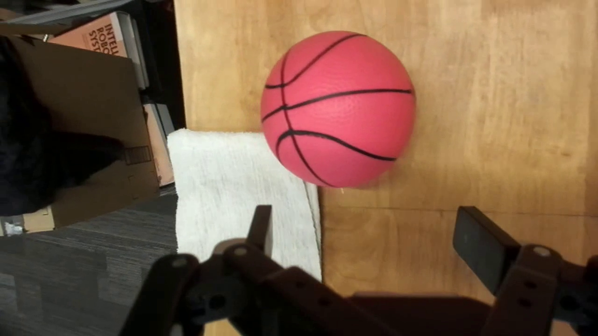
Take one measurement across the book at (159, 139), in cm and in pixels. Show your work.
Physical span ≈ 19.5 cm
Edge pixels: (152, 103), (168, 184)
Span in the image = √((168 − 152)² + (184 − 103)²) = 83 px
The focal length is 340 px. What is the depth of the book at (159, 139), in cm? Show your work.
Depth = focal length × physical span ÷ span in the image = 340 × 19.5 ÷ 83 = 79.9 cm
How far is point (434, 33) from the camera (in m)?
0.294
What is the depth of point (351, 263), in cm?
34.7
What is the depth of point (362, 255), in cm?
34.2
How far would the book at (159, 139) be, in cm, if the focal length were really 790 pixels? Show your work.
Depth = focal length × physical span ÷ span in the image = 790 × 19.5 ÷ 83 = 185.6 cm
